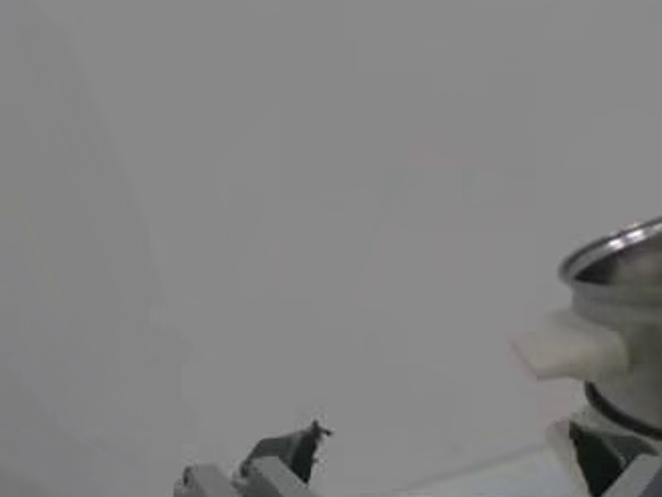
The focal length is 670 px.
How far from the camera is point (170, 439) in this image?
0.669m

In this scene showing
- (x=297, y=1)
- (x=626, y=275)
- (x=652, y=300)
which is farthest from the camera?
(x=297, y=1)

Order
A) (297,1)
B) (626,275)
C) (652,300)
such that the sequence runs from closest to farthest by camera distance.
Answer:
(652,300), (626,275), (297,1)

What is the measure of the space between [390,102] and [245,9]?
0.499ft

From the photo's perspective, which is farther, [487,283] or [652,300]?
[487,283]

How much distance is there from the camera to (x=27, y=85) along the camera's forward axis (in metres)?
0.636

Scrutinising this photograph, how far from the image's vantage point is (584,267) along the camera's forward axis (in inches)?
15.46

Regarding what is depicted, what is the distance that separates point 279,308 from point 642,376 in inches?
15.86

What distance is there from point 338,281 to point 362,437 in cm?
15.9

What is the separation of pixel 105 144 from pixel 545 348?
1.517 ft

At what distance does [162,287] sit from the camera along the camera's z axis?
0.651m

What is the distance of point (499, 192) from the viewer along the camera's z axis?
2.047 feet

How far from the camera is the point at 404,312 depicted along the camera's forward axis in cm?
64.2

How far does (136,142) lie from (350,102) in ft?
0.652

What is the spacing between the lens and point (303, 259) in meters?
0.641

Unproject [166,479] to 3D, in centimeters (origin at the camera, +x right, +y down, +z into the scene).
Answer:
(-16.3, 23.1, 67.5)

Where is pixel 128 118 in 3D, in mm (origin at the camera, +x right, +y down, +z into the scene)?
(-181, -117, 634)

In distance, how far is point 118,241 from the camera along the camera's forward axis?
0.648 meters

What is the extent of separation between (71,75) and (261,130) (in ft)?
0.569

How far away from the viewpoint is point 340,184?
0.631m

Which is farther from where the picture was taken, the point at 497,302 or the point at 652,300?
the point at 497,302

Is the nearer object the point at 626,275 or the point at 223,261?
the point at 626,275

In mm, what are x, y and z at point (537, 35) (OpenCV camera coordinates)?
(191, -196, 604)
